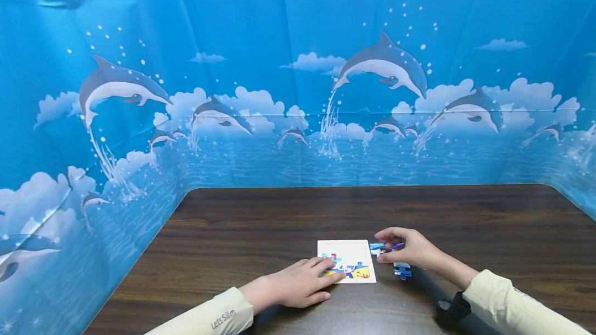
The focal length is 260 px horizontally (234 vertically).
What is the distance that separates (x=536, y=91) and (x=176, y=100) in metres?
0.80

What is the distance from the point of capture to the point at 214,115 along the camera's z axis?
0.66 metres

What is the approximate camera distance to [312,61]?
21.49 inches

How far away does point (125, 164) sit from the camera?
58.5cm

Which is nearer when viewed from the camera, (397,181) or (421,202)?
(421,202)

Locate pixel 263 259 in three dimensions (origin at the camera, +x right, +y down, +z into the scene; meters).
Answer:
(-0.073, 0.216, 0.552)

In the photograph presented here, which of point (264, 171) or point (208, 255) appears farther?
point (264, 171)

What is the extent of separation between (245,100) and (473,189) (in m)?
0.65

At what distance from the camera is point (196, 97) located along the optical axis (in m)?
0.63

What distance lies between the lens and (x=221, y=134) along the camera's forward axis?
2.265 feet

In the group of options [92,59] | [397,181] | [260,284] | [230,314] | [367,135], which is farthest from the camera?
[397,181]

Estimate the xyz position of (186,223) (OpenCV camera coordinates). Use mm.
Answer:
(-292, 162, 687)

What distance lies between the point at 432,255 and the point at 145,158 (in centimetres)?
64.2

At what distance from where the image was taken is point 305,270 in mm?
464

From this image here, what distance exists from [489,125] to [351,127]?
0.31 m

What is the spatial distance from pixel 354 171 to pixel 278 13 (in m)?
0.44

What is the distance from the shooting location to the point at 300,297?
42.4 cm

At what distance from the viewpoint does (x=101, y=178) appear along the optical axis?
20.70 inches

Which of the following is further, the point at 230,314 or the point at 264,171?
the point at 264,171

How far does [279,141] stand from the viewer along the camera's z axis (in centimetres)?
67.6

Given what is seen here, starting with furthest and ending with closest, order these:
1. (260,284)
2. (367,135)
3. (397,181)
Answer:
(397,181) → (367,135) → (260,284)

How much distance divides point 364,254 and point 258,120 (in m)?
0.42

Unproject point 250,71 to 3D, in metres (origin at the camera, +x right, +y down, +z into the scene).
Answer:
(-0.102, -0.234, 0.574)
